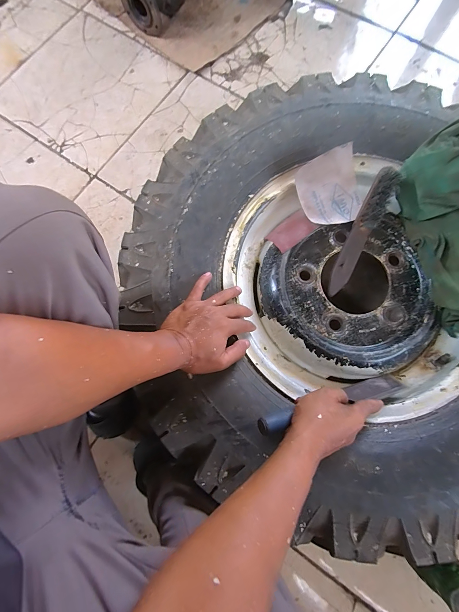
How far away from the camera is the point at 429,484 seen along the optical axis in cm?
37.0

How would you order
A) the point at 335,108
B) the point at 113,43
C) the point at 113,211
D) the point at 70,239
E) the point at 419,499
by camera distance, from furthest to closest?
the point at 113,43
the point at 113,211
the point at 335,108
the point at 419,499
the point at 70,239

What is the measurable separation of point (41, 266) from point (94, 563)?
256 millimetres

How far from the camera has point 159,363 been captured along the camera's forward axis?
1.058 feet

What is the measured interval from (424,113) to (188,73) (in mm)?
616

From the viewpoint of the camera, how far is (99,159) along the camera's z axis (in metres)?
0.731

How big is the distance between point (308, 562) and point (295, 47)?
123.0 cm

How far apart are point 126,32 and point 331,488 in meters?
1.204

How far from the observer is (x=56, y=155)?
740 mm

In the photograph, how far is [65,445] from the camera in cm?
28.0

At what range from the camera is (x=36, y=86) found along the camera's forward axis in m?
0.783

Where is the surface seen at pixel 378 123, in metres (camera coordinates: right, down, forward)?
(0.256, -0.313, 0.492)

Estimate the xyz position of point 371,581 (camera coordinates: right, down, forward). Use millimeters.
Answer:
(262, 510, 530)

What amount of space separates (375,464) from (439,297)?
0.876ft

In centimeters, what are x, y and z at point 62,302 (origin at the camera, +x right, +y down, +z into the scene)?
(-14.6, -0.3, 25.1)

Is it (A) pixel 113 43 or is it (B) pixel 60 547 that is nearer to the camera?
(B) pixel 60 547

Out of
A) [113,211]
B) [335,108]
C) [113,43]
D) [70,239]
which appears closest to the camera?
[70,239]

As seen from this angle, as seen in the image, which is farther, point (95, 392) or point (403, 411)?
point (403, 411)

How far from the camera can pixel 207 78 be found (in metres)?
0.786

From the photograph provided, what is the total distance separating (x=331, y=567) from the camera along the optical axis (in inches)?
21.06

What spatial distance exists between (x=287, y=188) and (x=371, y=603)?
0.771 metres

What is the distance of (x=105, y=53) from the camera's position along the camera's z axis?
80.7cm

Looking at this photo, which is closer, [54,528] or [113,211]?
[54,528]
